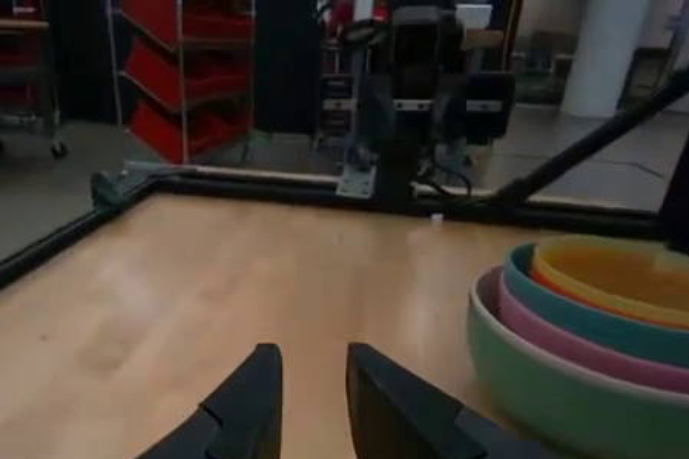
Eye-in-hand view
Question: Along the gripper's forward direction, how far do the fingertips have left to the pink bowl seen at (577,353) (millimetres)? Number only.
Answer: 143

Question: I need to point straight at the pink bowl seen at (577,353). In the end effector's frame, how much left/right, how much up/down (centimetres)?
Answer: right by 15.5; down by 7.3

